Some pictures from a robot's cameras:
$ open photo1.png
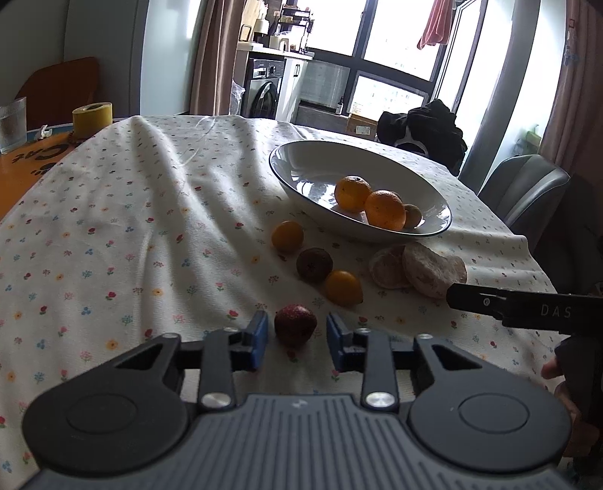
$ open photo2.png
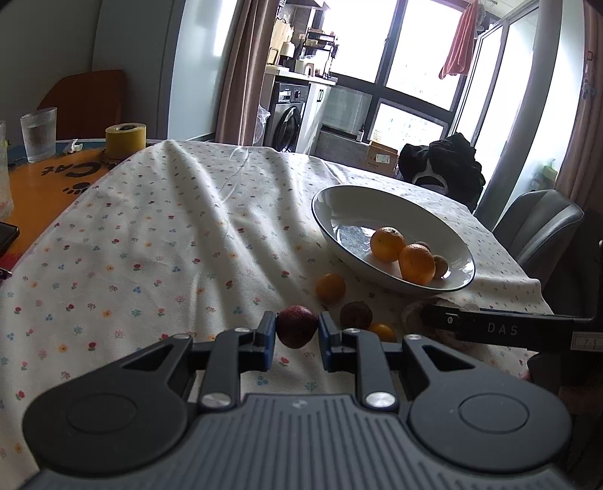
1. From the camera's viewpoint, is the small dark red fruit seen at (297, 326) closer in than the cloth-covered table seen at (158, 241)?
Yep
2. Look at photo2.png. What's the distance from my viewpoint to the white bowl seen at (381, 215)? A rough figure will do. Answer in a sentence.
Seen from the camera, the white bowl seen at (381, 215) lies at a depth of 37 centimeters.
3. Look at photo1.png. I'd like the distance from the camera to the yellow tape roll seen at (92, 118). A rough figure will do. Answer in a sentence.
In camera coordinates, the yellow tape roll seen at (92, 118) has a depth of 34 centimeters.
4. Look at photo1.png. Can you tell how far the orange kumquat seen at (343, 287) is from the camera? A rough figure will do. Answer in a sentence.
The estimated depth of the orange kumquat seen at (343, 287) from the camera is 18 centimeters.
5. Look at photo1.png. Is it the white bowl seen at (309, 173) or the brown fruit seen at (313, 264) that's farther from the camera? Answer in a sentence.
Of the white bowl seen at (309, 173) and the brown fruit seen at (313, 264), the more distant from the viewpoint is the white bowl.
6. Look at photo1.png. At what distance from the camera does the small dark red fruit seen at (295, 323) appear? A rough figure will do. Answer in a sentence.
Along the camera's viewing axis, the small dark red fruit seen at (295, 323) is 15 centimeters out.
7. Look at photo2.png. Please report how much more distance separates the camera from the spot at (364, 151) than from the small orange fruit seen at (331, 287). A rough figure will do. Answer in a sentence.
The front-to-back separation from the small orange fruit seen at (331, 287) back to the spot at (364, 151) is 236 centimeters.
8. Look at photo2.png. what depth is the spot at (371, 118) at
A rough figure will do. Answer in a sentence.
Measured from the camera, the spot at (371, 118) is 255 centimeters away.
